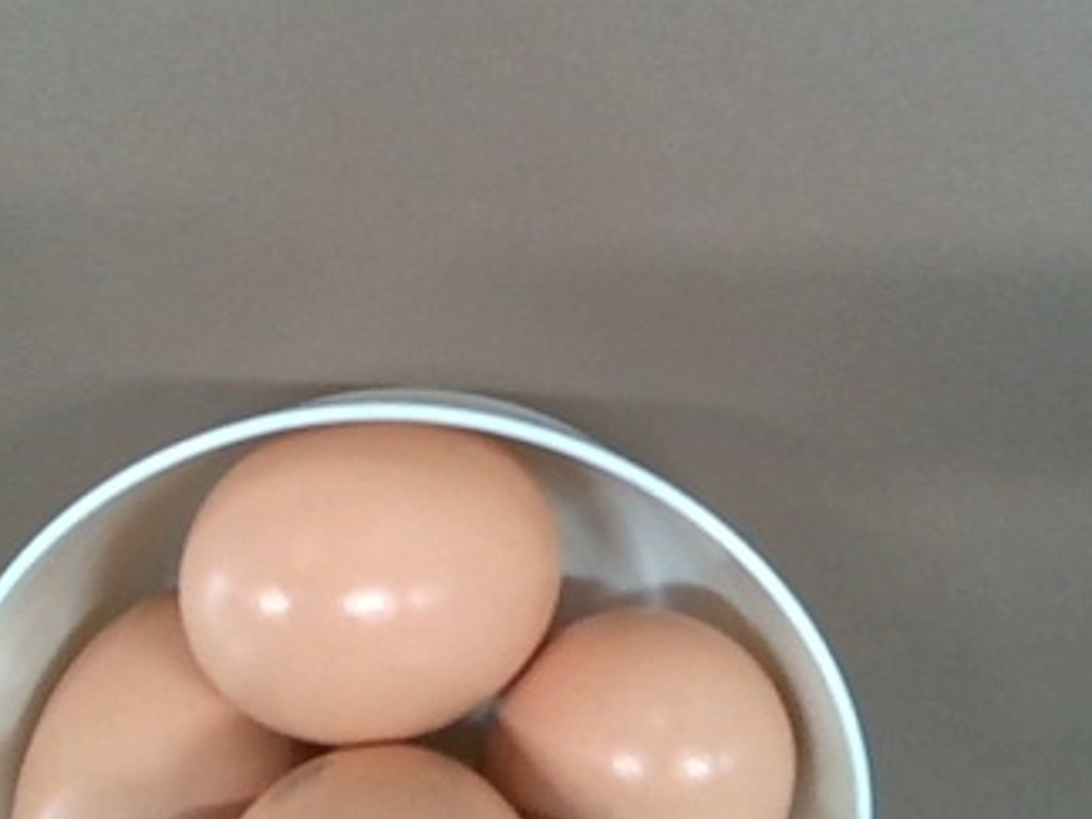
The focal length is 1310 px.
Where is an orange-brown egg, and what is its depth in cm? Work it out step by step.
Location: (372, 564)
Endpoints: (180, 584), (557, 584)
Apparent size = 557 − 180 = 377 px
Actual size ≈ 4.7 cm
Distance = focal length × actual size / apparent size = 1310 × 4.7 / 377 = 16.3 cm
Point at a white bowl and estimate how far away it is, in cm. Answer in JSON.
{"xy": [642, 544], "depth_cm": 18.6}
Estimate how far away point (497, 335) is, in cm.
18.8
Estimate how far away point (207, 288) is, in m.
0.187
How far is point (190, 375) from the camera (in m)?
0.191
